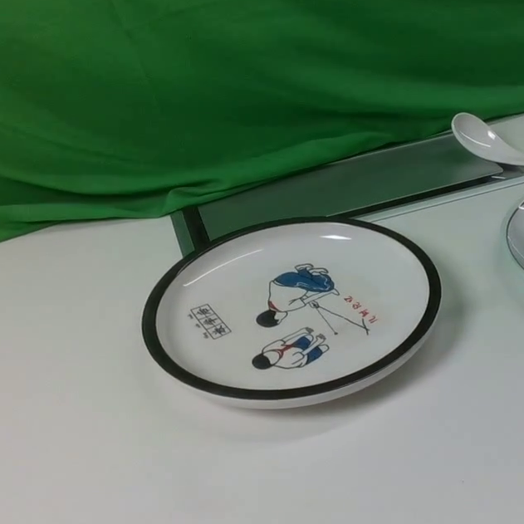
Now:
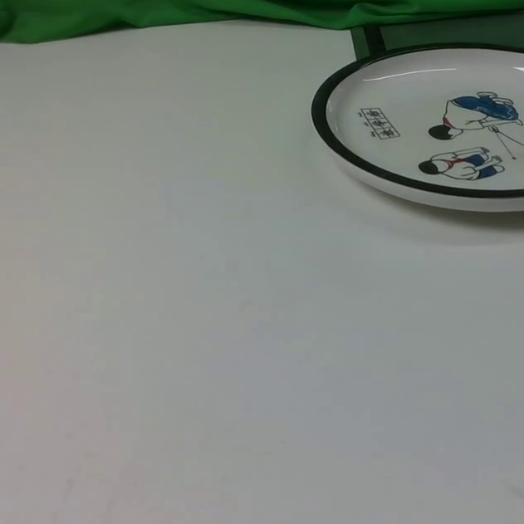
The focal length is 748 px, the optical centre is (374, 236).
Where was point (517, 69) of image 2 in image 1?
[324, 237]
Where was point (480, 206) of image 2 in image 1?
[310, 401]
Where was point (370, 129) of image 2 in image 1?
[202, 330]
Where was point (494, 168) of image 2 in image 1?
[320, 349]
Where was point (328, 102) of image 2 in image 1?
[156, 318]
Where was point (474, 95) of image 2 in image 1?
[293, 270]
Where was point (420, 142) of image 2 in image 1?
[250, 334]
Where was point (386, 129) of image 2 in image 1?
[217, 326]
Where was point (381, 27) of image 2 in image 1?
[199, 207]
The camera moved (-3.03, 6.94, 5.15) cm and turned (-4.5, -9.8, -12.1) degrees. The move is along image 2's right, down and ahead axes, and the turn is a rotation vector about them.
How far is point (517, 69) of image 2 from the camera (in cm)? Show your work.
Match in image 1: (324, 237)
Lens distortion: small
Without the rotation = (324, 237) rotated by (4.5, 9.8, 12.1) degrees = (459, 181)
Disparity in y = 181 − 69 = 112 px
Pixels from centre = 181 − 236 = -55 px
Depth = (focal length × move down − pixels from centre × move ahead) ÷ disparity = (748 × 6.94 − (-55) × 5.15) ÷ 112 = (5191.12 − (-283.25)) ÷ 112 = 5474.37 ÷ 112 = 48.9 cm
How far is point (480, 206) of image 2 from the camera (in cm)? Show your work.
Match in image 1: (310, 401)
Lens distortion: small
Without the rotation = (310, 401) rotated by (4.5, 9.8, 12.1) degrees = (411, 337)
Disparity in y = 337 − 206 = 131 px
Pixels from centre = 337 − 236 = 101 px
Depth = (focal length × move down − pixels from centre × move ahead) ÷ disparity = (748 × 6.94 − 101 × 5.15) ÷ 131 = (5191.12 − 520.15) ÷ 131 = 4670.97 ÷ 131 = 35.7 cm
